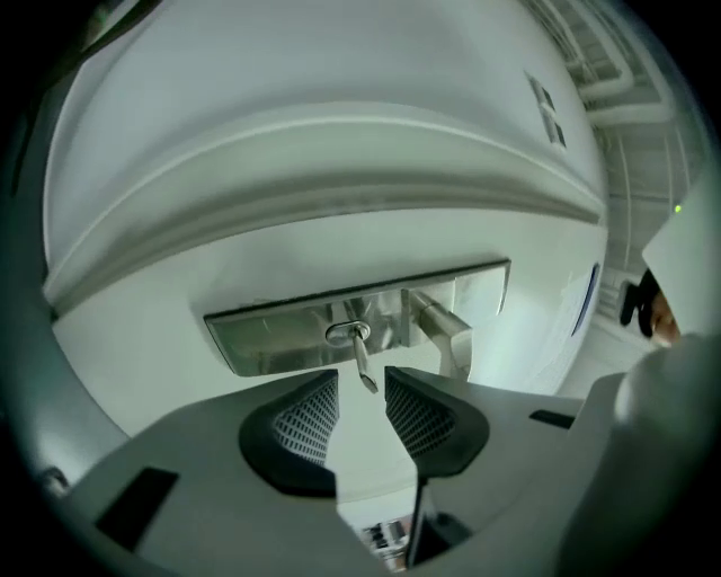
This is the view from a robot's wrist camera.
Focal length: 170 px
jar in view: N.
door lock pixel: (270, 338)
